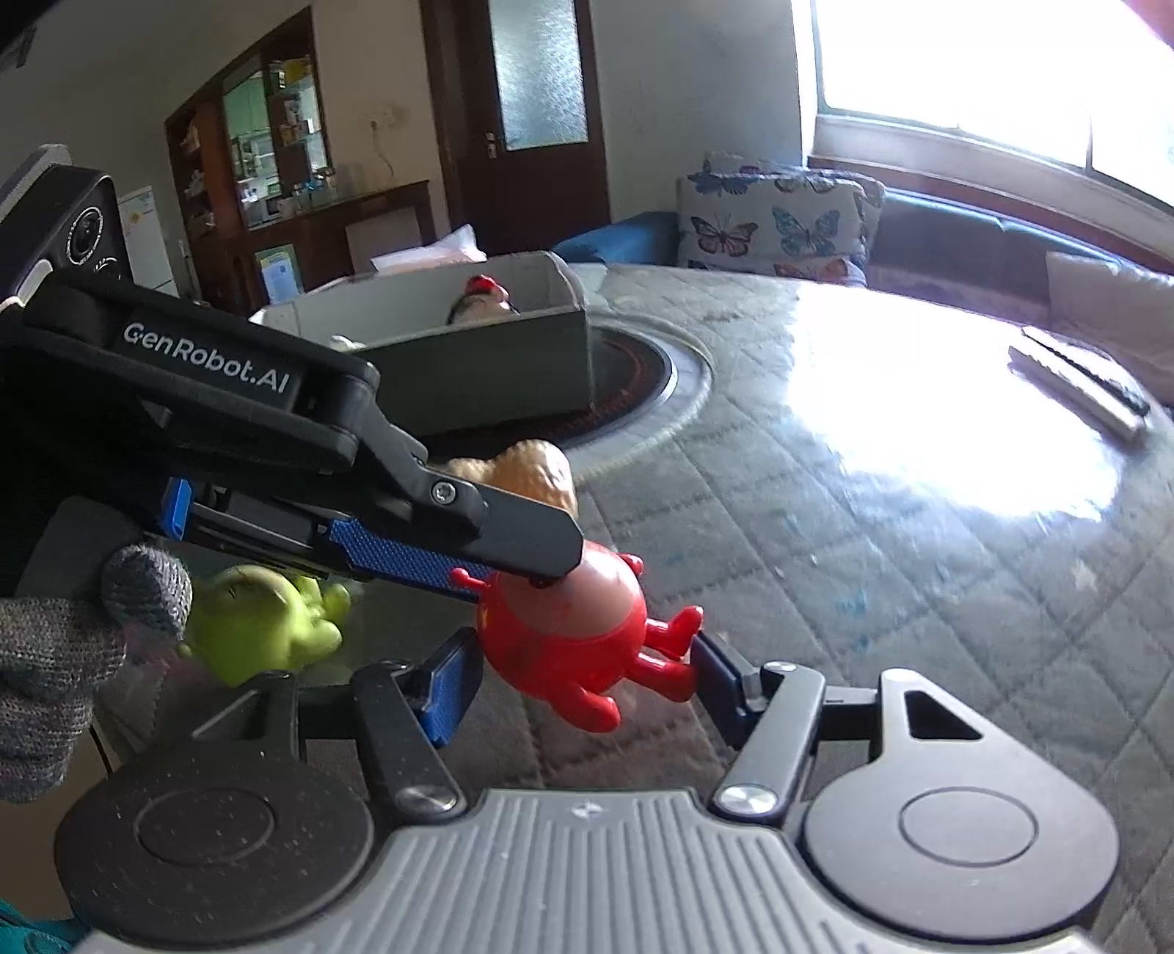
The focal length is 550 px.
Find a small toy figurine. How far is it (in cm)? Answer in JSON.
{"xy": [564, 641], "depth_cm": 12.1}
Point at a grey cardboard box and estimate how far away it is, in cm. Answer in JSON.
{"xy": [523, 365], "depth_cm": 32.2}
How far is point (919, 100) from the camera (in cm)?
158.3
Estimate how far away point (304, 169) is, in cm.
265.6
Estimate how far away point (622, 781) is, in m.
0.15
